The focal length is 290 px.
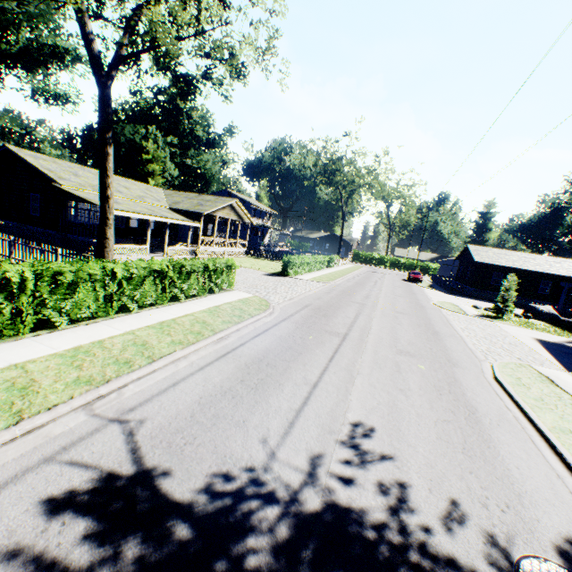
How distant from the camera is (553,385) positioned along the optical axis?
32.3 ft

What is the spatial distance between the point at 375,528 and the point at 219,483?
2195 mm

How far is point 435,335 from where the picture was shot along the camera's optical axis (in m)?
14.2

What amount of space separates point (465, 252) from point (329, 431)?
47.2m

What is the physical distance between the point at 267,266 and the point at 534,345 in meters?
22.8

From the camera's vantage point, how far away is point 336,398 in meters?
6.86

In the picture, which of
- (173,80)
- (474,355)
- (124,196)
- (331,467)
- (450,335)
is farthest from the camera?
(124,196)

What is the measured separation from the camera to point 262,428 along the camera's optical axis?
5.35m

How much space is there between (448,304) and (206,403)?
82.6 ft

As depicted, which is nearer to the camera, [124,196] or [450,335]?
[450,335]

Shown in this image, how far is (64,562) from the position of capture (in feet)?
9.48

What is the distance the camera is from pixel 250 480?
4.20 m

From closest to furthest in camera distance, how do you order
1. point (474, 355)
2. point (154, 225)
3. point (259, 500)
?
point (259, 500), point (474, 355), point (154, 225)

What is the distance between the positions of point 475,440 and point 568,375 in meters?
8.66

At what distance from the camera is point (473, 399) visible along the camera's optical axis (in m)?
8.05

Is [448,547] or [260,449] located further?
[260,449]

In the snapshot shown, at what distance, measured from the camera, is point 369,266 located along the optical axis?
64688 mm

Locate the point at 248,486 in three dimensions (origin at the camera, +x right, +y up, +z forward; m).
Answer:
(-0.53, -2.87, 4.09)

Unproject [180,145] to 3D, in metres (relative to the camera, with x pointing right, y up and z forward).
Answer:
(-21.65, 29.02, 58.97)

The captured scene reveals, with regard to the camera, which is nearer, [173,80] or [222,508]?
[222,508]

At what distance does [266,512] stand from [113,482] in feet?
6.83

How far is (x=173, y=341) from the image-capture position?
8203 millimetres

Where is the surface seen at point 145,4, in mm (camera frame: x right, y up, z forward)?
(-5729, 11441, 11641)
